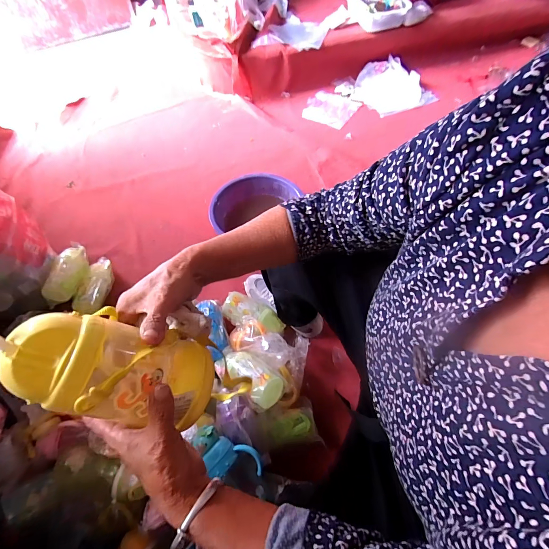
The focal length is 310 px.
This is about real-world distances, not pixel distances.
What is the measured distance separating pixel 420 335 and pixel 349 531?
0.580ft

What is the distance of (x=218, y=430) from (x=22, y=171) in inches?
52.91

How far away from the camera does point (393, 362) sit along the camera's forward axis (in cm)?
29.2

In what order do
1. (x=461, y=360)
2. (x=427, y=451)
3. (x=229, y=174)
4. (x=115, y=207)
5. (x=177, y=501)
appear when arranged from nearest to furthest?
(x=461, y=360)
(x=427, y=451)
(x=177, y=501)
(x=115, y=207)
(x=229, y=174)

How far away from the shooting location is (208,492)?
0.274m

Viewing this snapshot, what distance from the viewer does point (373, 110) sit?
4.424ft

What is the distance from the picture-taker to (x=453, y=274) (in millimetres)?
230

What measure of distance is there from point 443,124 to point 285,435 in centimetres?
64.4

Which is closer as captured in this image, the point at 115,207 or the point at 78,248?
the point at 78,248

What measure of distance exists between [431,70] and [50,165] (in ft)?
5.680

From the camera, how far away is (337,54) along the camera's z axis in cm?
138.5

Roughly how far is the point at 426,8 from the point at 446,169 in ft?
5.626

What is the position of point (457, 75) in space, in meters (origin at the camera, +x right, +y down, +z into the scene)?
(0.861, -0.933, 1.455)

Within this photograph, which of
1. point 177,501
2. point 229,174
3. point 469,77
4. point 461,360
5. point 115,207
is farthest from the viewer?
point 469,77

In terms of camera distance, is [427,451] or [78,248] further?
[78,248]

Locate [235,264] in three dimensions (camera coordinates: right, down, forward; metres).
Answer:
(-0.048, -0.012, 0.379)

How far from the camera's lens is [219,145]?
1.279 metres

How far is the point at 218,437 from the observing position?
595mm

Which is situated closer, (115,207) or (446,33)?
(115,207)

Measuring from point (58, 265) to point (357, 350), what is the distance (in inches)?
32.84

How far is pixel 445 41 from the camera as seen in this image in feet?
4.807

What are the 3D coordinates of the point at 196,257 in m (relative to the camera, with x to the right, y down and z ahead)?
(-0.088, -0.019, 0.346)

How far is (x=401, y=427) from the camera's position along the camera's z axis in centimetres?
27.3
